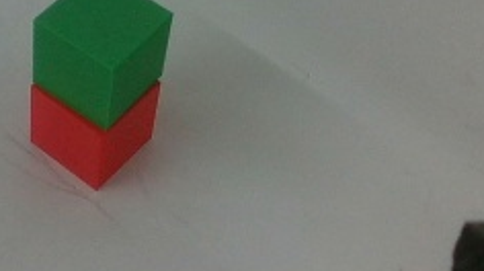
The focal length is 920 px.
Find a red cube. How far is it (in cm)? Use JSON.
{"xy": [93, 136], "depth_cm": 48.1}
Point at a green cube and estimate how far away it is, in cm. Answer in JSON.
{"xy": [105, 40], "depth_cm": 44.6}
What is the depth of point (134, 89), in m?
0.469
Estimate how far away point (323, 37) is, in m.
0.600
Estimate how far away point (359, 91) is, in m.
0.573
